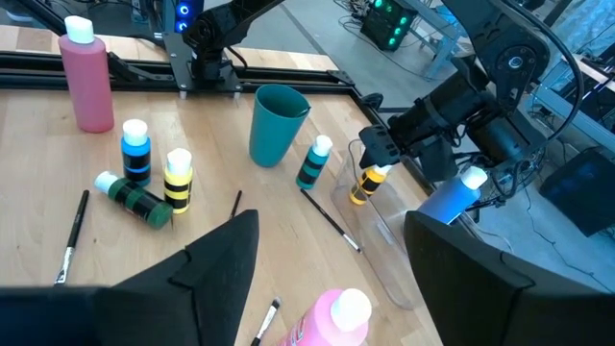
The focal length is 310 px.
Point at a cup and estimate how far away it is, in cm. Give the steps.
Location: (281, 104)
Edges: (251, 157), (290, 87)
Apparent size = sqrt((290 - 251)**2 + (157 - 87)**2) = 80 px
Real size ~ 13.2 cm
Depth = focal length * real size / apparent size = 310 * 13.2 / 80 = 51.1 cm
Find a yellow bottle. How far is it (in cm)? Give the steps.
Location: (178, 169)
Edges: (164, 181), (191, 181)
Apparent size = 191 - 164 = 27 px
Real size ~ 3.2 cm
Depth = focal length * real size / apparent size = 310 * 3.2 / 27 = 36.7 cm
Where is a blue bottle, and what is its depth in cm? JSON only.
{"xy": [135, 139], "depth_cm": 38.2}
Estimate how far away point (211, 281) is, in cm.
6.7
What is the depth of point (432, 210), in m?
0.485
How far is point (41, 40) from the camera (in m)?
0.572
